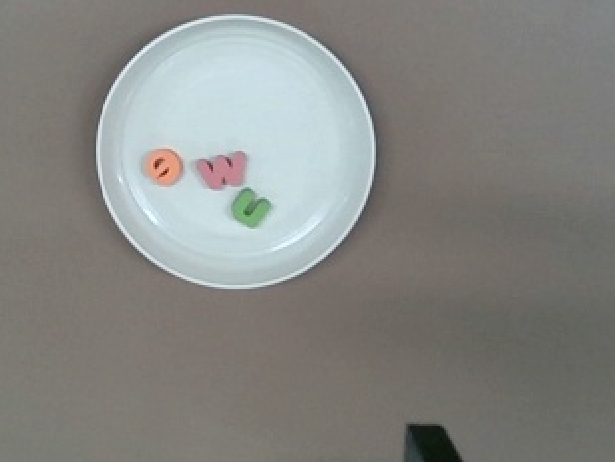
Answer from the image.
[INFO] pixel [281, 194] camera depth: 572 millimeters
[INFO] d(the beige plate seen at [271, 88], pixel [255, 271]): 136 millimeters
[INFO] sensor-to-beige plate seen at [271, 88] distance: 547 millimeters
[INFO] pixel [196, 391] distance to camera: 621 millimeters
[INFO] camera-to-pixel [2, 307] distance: 591 millimeters
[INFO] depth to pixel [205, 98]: 547 millimeters
